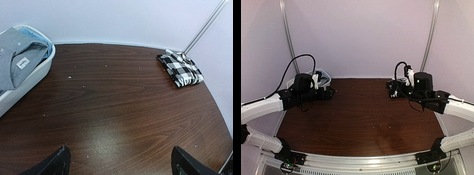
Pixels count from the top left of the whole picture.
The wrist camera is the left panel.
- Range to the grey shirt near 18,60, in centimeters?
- 22.3cm
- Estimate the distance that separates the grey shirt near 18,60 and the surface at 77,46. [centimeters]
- 25.9cm
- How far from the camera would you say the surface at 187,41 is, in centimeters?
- 71.8cm
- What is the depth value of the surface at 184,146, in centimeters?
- 35.3cm
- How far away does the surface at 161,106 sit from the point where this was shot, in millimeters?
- 416mm
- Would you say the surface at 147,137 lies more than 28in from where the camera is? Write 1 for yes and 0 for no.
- 0
